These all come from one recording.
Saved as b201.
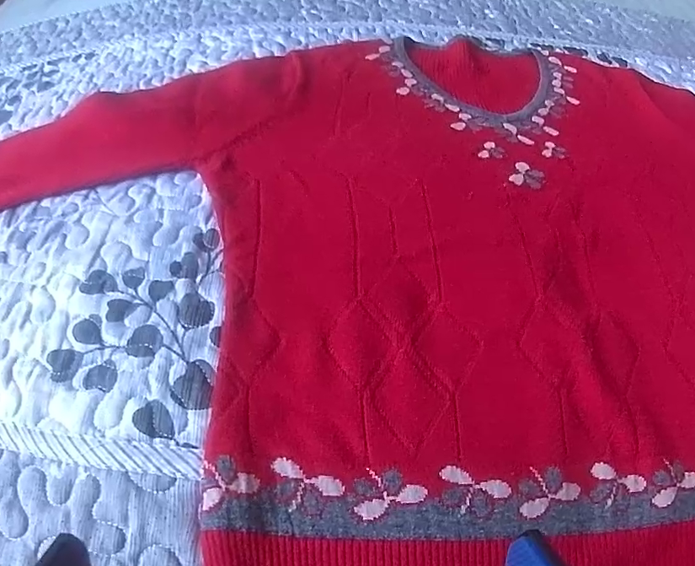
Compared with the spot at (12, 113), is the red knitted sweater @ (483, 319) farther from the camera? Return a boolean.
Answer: False
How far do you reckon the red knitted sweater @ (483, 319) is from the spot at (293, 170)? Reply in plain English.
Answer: As the crow flies, the red knitted sweater @ (483, 319) to the spot at (293, 170) is 16.7 centimeters.
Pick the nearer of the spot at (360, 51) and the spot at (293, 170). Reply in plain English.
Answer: From the camera's viewpoint, the closer of the spot at (360, 51) and the spot at (293, 170) is the spot at (293, 170).
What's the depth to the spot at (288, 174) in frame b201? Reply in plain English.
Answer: The distance between the camera and the spot at (288, 174) in frame b201 comes out to 35.0 centimeters.
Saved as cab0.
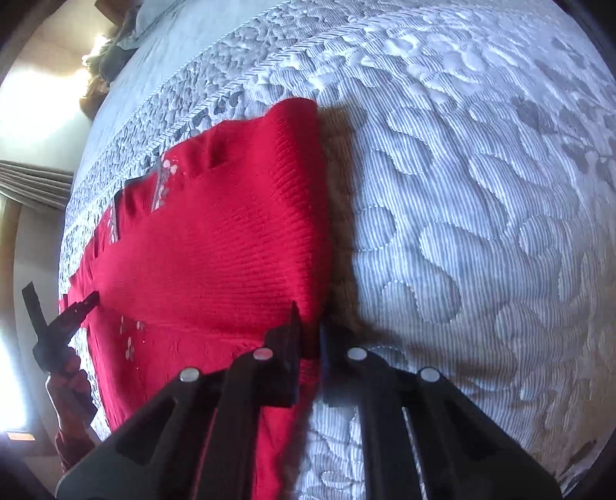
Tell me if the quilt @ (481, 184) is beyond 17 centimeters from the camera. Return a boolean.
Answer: False
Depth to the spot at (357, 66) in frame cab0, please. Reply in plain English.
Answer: The spot at (357, 66) in frame cab0 sits 12.2 centimeters from the camera.
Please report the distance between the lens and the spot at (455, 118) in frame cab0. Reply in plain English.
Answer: The range from the camera to the spot at (455, 118) in frame cab0 is 8.9 centimeters.
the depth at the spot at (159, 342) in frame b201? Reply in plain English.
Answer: Measured from the camera, the spot at (159, 342) in frame b201 is 26.4 centimeters away.
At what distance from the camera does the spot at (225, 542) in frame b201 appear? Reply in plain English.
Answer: Along the camera's viewing axis, the spot at (225, 542) in frame b201 is 19.2 centimeters out.
